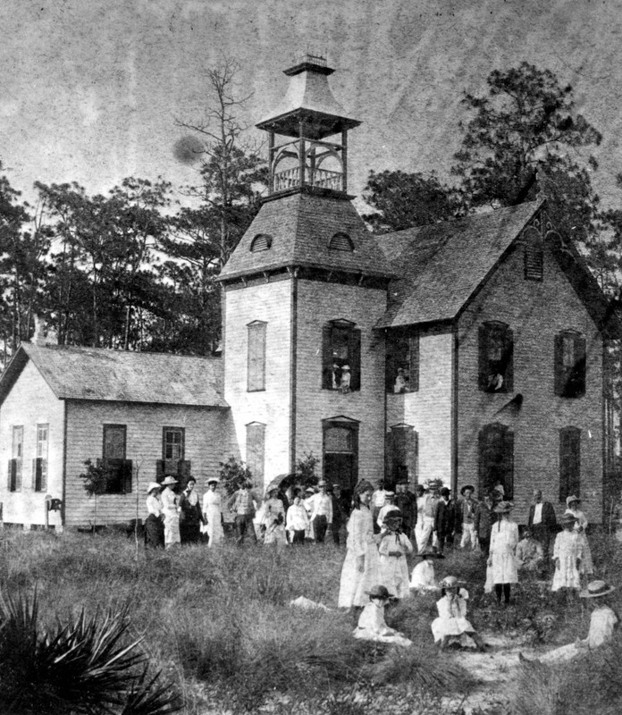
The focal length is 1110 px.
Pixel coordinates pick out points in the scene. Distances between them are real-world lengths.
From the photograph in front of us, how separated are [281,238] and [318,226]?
43.9 inches

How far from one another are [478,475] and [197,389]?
27.3 ft

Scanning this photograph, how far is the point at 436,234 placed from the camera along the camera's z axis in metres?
33.4

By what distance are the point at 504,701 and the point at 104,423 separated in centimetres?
2013

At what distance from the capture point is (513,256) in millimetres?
30609

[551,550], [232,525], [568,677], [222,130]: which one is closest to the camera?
[568,677]

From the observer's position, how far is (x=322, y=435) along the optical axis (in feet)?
97.6

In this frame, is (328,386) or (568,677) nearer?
(568,677)

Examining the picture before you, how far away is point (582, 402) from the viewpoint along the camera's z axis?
1244 inches

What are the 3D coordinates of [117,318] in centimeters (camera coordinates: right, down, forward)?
(-886, -178, 5069)

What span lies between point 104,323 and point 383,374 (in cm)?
2250

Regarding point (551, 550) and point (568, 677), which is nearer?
point (568, 677)

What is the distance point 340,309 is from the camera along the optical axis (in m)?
30.5

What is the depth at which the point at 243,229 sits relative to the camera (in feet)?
144

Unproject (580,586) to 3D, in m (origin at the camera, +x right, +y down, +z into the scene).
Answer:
(4.06, 3.45, 16.67)

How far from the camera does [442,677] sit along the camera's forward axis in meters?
11.5

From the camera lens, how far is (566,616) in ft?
49.8

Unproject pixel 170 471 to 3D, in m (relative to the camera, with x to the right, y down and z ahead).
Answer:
(-3.85, 3.11, 30.25)

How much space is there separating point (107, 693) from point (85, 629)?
0.72m

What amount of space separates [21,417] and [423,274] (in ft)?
39.7

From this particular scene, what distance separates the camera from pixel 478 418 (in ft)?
96.0

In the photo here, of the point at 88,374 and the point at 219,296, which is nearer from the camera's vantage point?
the point at 88,374

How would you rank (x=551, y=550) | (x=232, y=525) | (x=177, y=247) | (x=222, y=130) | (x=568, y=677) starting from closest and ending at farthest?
(x=568, y=677), (x=551, y=550), (x=232, y=525), (x=222, y=130), (x=177, y=247)
